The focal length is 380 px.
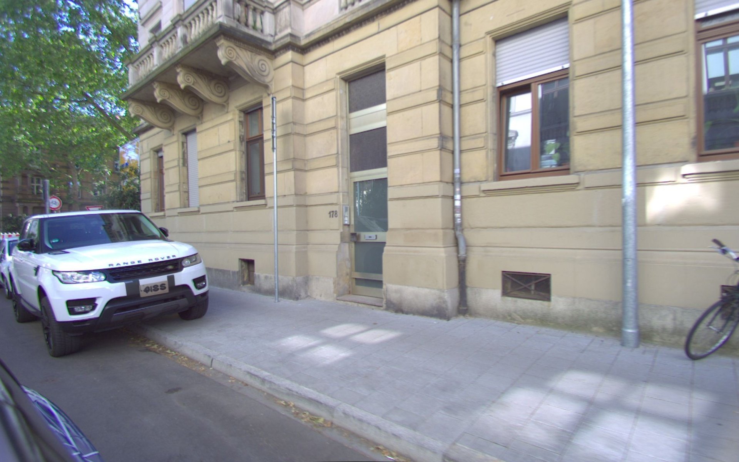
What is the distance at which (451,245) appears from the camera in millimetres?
5593

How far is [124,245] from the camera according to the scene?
5.65 meters

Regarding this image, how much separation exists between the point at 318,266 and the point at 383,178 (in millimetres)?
1973

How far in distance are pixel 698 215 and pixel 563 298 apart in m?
1.59

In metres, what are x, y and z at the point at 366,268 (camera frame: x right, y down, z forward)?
(0.05, 0.66, 6.80)

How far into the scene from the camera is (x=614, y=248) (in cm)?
450

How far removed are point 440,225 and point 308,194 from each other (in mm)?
2976

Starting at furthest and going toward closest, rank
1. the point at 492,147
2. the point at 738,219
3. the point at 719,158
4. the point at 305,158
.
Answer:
the point at 305,158, the point at 492,147, the point at 719,158, the point at 738,219

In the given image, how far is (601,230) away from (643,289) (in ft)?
2.78

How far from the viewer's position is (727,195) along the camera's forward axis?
12.7 ft

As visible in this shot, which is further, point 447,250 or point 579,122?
point 447,250

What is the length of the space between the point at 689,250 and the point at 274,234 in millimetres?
6375

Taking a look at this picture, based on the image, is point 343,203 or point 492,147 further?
point 343,203

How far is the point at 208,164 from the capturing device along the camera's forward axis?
9496mm

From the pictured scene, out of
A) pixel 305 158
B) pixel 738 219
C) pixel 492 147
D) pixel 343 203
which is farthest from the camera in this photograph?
pixel 305 158

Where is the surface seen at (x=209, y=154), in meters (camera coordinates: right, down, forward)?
(-3.75, -1.79, 9.35)

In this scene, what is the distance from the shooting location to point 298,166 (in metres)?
7.31

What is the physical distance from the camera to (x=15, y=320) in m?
6.53

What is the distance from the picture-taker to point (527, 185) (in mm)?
5077

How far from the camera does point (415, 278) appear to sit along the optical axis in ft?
18.5

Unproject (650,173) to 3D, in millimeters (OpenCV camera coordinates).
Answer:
(3161, -601, 4237)

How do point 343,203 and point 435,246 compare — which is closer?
point 435,246

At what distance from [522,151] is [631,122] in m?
1.37
